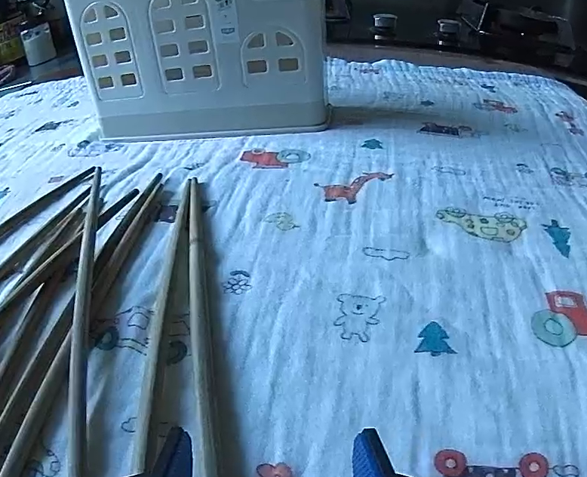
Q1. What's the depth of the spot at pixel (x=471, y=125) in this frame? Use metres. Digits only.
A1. 0.354

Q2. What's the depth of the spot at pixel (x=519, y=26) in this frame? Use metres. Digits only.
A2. 0.744

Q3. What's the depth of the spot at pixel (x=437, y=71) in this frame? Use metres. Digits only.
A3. 0.482

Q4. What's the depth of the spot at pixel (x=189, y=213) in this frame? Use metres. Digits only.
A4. 0.252

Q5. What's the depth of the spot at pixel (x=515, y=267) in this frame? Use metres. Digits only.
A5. 0.209

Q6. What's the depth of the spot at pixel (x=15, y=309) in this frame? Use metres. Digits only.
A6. 0.198

